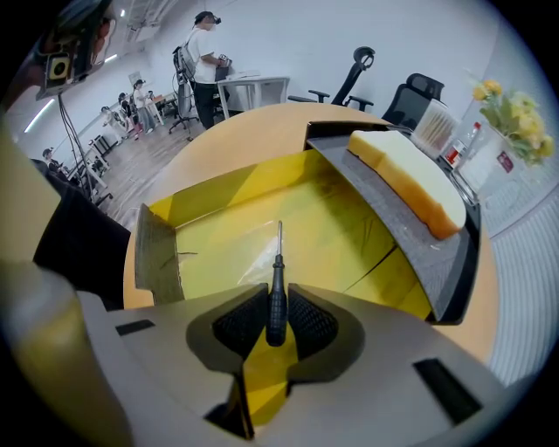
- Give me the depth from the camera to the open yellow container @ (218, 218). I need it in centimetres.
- 14.6 cm.
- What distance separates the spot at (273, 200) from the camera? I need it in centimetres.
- 15.9 cm.
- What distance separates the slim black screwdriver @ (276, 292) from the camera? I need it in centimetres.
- 10.6 cm.
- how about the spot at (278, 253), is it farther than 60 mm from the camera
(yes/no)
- Yes.
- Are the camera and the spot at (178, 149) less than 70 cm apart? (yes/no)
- No.
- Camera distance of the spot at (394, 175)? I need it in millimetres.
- 90 mm.
